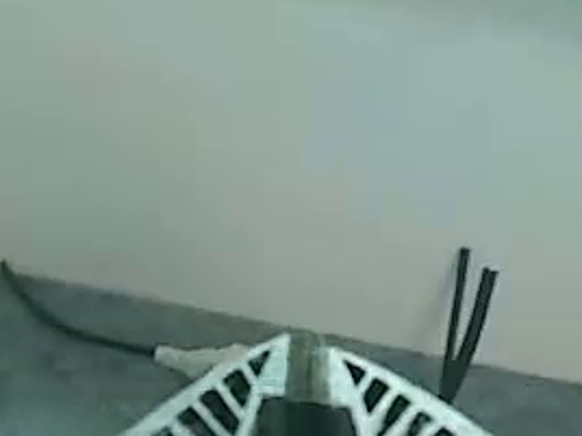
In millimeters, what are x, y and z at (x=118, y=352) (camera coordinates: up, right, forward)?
(-72, -92, 548)

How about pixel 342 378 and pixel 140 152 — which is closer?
pixel 342 378

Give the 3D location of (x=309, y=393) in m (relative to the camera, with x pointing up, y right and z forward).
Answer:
(-0.021, 0.002, 0.120)

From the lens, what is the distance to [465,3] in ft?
1.414

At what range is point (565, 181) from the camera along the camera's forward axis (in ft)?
1.544

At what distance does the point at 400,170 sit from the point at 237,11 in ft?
0.367

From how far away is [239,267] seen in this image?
0.547 m

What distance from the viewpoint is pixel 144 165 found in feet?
1.713

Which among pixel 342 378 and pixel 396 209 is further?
pixel 396 209

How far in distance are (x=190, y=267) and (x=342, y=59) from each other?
0.160m

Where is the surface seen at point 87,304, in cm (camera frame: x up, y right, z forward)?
(-4.9, -11.4, 57.6)

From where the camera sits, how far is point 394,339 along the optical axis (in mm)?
551

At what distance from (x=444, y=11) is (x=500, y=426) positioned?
0.223 metres

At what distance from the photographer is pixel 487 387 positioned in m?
0.539

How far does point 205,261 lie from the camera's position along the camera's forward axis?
0.550 meters

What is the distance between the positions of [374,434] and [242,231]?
424 millimetres

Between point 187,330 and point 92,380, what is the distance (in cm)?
6.0

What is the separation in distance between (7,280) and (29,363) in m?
0.070

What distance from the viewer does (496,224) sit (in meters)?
0.494

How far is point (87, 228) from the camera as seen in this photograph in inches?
21.85
